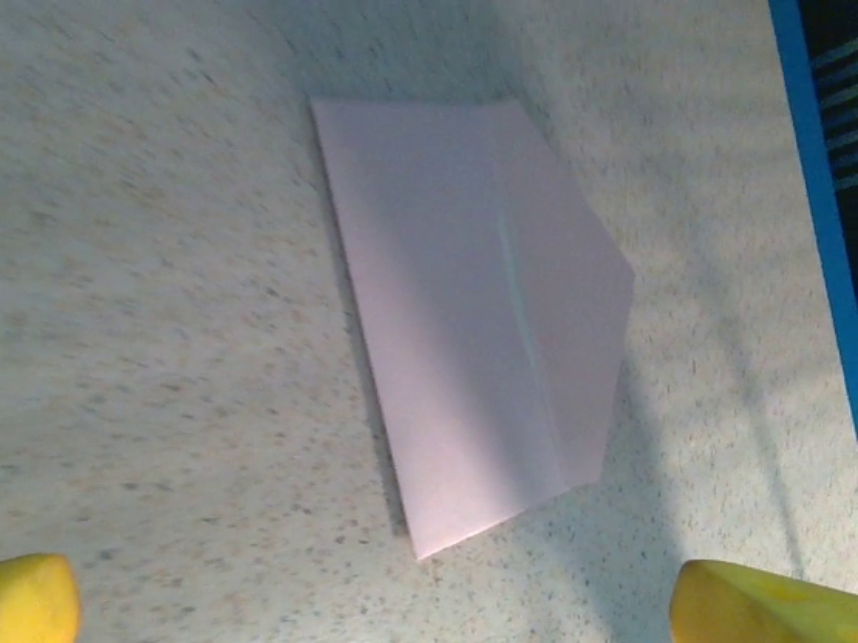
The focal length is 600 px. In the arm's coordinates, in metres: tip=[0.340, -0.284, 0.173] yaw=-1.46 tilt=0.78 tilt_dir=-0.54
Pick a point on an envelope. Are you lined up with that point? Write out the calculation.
Envelope: at (472, 325)
Spot straight below the gripper: (156, 502)
Offset right in the image ≈ 0.154 m
Offset up in the image ≈ 0.084 m
Image right, in the arm's axes = (cos(yaw), sin(yaw)) = (cos(-1.46), sin(-1.46)) = (0.111, -0.994)
Image up, in the arm's axes = (-sin(yaw), cos(yaw)) = (0.994, 0.111)
Move = offset right × image right + offset up × image up = 0.154 × (0.111, -0.994) + 0.084 × (0.994, 0.111) = (0.101, -0.144) m
New position = tip + move = (0.340, -0.284) + (0.101, -0.144) = (0.441, -0.428) m
Length of the move = √(0.101² + (-0.144)²) = 0.176 m
Lined up (within 0.02 m)? 0.176 ≥ 0.02, so no
